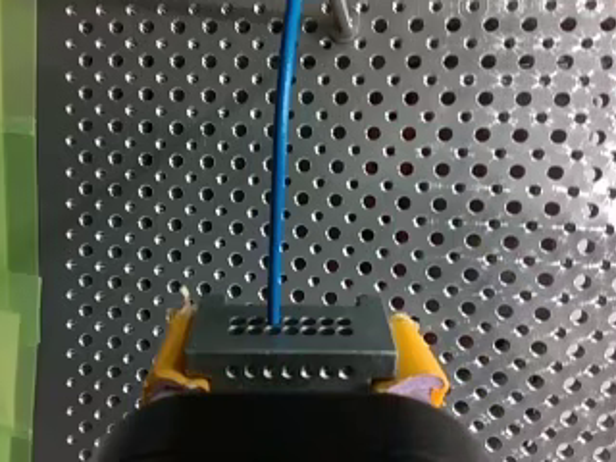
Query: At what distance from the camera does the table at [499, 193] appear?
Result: about 33.5 cm
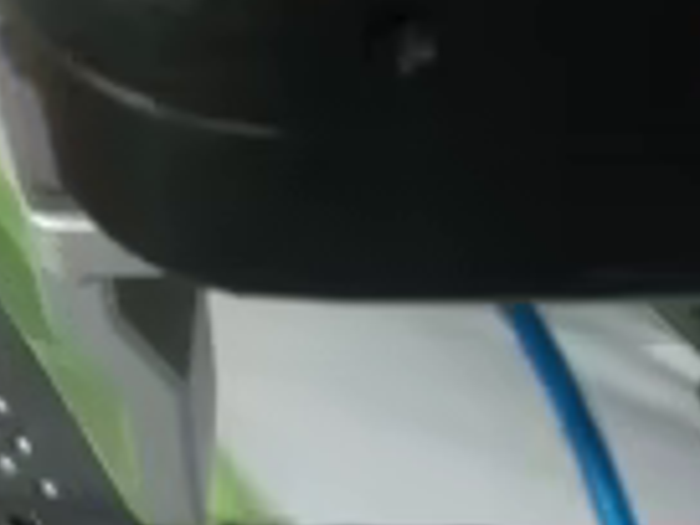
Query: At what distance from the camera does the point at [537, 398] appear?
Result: about 66.2 cm
